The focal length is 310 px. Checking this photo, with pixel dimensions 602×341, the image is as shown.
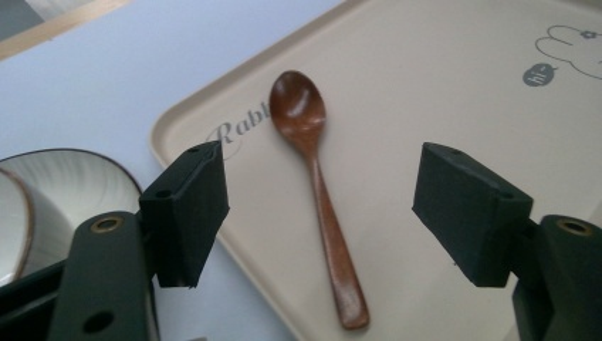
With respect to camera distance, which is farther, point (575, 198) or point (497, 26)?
point (497, 26)

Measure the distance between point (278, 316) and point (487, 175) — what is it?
0.129m

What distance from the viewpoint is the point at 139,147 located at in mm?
242

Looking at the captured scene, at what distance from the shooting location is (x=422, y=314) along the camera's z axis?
0.518 feet

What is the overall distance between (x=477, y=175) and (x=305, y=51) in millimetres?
236

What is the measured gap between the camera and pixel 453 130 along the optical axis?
221 mm

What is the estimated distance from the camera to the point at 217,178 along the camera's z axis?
0.331ft

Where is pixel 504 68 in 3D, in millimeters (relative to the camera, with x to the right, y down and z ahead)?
(167, -84, 251)

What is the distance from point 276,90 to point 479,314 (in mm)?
193

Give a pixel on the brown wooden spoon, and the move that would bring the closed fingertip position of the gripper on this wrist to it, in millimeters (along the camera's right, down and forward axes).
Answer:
[317,186], offset (6, 15, 91)

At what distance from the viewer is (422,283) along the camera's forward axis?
16.6cm

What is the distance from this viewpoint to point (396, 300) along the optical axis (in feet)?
0.534

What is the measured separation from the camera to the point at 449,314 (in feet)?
0.515

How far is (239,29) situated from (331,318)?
0.947 ft

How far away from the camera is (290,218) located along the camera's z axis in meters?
0.195

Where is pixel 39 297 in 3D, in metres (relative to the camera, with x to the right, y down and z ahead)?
(-0.055, 0.026, 0.064)

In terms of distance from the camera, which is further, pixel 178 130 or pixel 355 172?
pixel 178 130

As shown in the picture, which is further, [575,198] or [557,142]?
[557,142]
